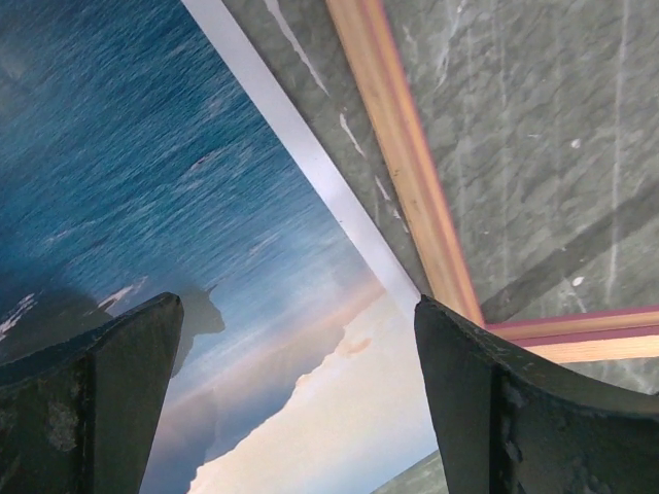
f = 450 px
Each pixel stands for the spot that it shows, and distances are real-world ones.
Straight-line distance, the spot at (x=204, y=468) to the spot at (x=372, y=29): 294 millimetres.
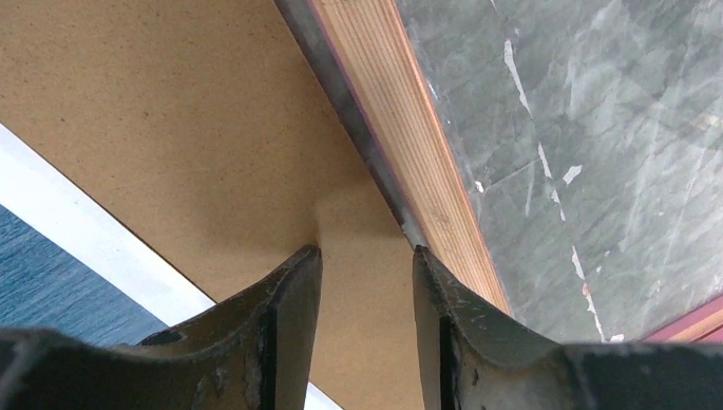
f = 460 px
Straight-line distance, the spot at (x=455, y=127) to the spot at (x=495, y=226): 48 millimetres.
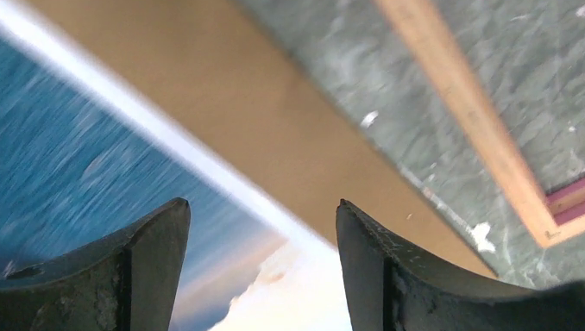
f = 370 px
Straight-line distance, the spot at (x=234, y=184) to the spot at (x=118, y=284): 149 millimetres.
